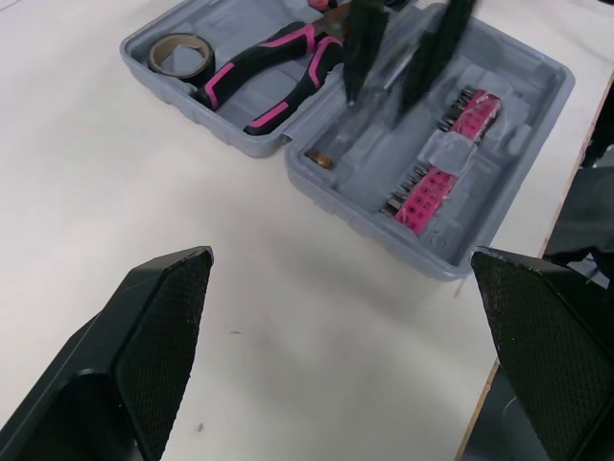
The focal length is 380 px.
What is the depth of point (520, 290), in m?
0.08
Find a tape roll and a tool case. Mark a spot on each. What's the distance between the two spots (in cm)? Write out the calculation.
Tape roll: pixel (165, 47), depth: about 24.7 cm
Tool case: pixel (531, 85), depth: about 26.8 cm
Gap in the image plane: about 25.6 cm
Depth gap = 26.8 - 24.7 = 2.1 cm
Distance = sqrt(gap in the image plane^2 + depth gap^2) = sqrt(25.6^2 + 2.1^2) = 25.7 cm
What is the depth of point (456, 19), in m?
0.19
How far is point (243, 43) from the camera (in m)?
0.26
